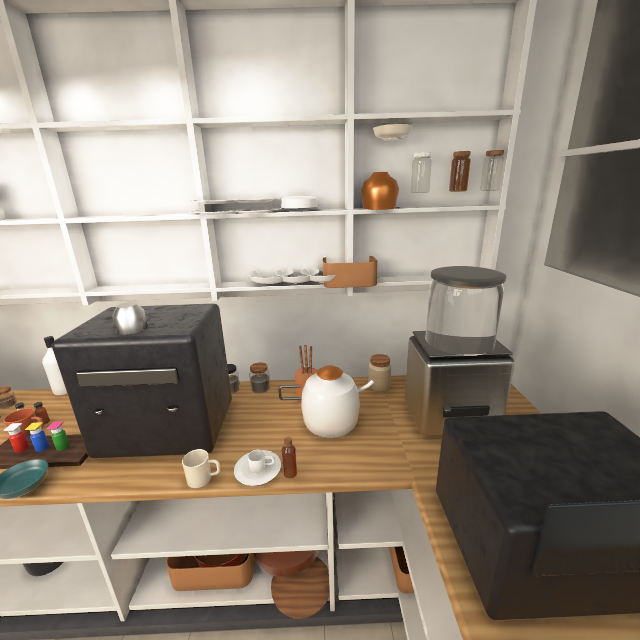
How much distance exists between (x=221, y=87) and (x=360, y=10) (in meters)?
0.699

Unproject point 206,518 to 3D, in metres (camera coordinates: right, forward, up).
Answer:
(-0.515, 1.582, -0.901)

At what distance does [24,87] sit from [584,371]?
2857 mm

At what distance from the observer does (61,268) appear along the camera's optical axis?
74.64 inches

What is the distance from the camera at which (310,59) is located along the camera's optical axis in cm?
158.8

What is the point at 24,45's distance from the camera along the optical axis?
1.480m

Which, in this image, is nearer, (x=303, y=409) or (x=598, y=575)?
(x=598, y=575)

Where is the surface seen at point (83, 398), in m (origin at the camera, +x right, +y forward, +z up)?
(-0.832, 1.225, -0.276)

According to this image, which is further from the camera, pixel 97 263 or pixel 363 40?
pixel 97 263

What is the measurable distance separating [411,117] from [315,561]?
2.139m

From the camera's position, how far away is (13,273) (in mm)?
1899

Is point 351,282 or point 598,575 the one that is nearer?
point 598,575

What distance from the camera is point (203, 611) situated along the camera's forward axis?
158.7 centimetres

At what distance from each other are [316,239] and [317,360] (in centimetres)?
82.2

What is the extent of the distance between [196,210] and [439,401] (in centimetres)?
148.5

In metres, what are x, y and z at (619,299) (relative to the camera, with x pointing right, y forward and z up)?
(1.289, 1.499, 0.088)

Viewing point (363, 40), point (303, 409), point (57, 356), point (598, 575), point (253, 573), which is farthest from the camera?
point (253, 573)

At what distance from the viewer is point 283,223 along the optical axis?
6.045ft

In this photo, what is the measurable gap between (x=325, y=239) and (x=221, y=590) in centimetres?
176.8

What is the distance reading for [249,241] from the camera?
1871 mm

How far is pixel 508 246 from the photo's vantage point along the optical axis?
2069 mm

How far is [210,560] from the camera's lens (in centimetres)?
172.8

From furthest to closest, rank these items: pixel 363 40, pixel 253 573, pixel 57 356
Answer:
1. pixel 253 573
2. pixel 363 40
3. pixel 57 356
